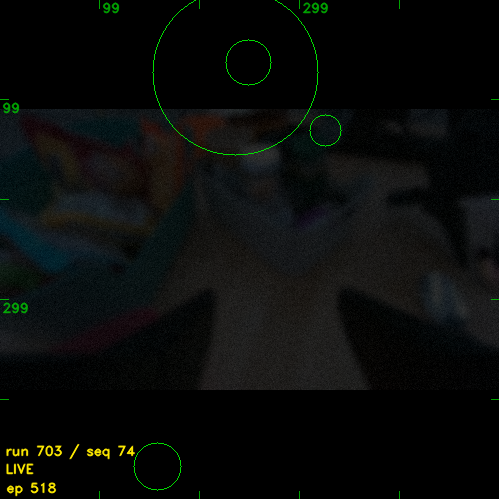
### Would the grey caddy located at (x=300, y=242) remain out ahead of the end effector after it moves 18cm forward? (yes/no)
No.

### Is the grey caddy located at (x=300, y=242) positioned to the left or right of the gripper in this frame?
Right.

